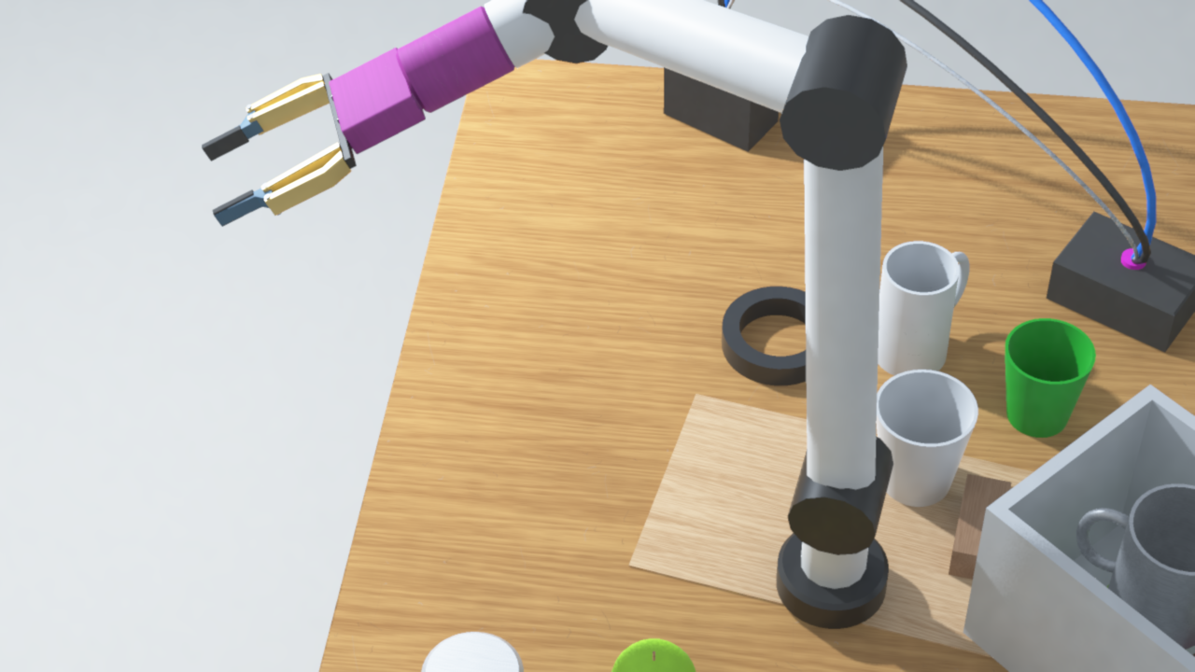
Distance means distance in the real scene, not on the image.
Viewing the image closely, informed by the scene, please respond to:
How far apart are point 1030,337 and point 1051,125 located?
0.198 m

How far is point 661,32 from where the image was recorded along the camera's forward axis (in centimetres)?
157.1

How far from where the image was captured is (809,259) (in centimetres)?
156.4

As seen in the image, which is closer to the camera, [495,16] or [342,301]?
[495,16]

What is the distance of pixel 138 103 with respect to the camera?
3.672 metres

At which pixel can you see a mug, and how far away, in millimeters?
(1142,574), 1664 millimeters

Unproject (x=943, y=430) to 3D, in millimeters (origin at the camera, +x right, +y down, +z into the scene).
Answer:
(311, 85, 1932)

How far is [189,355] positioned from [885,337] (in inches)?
60.67

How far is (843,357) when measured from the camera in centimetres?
161.4

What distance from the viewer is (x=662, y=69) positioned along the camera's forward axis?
2346 mm

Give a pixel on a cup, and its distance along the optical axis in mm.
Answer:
(1045,374), 1999 mm

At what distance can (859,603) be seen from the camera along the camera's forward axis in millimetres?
1813

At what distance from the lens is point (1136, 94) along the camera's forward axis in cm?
364.5

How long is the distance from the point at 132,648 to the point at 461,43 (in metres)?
1.488

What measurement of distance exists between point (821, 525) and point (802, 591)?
97mm

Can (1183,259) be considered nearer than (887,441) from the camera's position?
No

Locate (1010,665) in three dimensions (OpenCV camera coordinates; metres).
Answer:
(0.345, 0.276, 1.797)

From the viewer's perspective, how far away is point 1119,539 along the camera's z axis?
1.892 metres

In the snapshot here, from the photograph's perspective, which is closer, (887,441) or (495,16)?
(495,16)
